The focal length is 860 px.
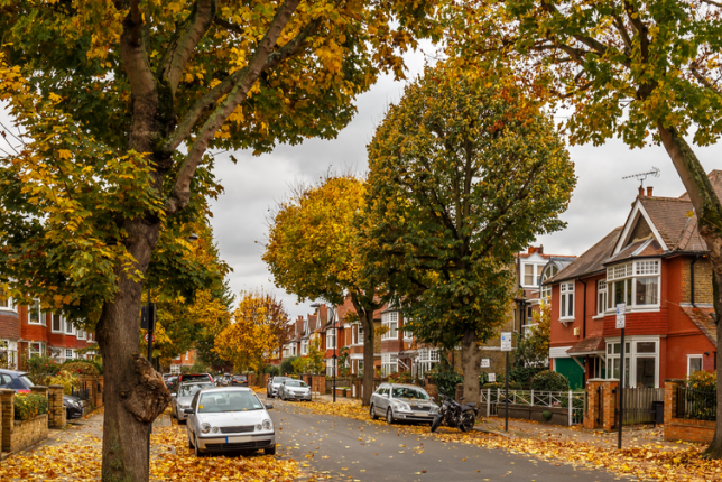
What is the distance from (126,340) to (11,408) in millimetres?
7246

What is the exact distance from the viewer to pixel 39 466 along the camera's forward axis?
15236 millimetres

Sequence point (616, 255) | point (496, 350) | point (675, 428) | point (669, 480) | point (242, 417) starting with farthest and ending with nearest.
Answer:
point (496, 350), point (616, 255), point (675, 428), point (242, 417), point (669, 480)

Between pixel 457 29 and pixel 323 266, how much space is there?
2910 cm

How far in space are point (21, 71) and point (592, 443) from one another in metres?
17.4

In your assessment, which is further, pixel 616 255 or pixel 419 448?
pixel 616 255

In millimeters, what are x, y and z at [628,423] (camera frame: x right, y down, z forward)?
(9034, 6152, 28793)

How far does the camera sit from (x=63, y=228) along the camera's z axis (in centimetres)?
964

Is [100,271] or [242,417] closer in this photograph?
[100,271]

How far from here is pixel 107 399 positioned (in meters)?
11.2

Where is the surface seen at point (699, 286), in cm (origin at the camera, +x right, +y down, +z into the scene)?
(1333, 179, 3358)

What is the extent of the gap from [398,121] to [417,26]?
59.1 ft

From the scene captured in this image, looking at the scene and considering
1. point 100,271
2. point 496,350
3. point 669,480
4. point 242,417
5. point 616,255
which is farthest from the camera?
point 496,350

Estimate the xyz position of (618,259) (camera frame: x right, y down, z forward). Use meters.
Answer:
(10.82, 0.78, 35.83)

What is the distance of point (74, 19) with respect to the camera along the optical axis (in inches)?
427

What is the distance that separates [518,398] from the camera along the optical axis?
3424cm

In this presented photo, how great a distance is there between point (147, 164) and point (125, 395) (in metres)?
2.94

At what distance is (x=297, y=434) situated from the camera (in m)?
25.6

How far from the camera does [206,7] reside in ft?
38.2

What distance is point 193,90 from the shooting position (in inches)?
530

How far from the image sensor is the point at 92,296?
10.7 metres

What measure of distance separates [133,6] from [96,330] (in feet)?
13.7

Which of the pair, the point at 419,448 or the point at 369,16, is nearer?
the point at 369,16
